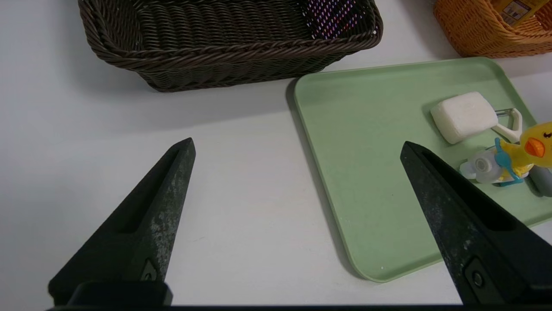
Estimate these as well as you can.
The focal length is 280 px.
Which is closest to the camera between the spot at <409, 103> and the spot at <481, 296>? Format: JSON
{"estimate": "spot at <481, 296>"}

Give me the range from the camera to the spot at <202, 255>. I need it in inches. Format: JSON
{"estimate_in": 10.8}

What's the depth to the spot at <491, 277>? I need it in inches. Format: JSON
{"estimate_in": 2.8}

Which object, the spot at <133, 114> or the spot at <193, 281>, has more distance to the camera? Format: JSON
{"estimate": "spot at <133, 114>"}

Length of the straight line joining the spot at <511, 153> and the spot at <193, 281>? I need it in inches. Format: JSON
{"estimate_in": 15.2}

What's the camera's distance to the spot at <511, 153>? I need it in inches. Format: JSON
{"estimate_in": 13.0}

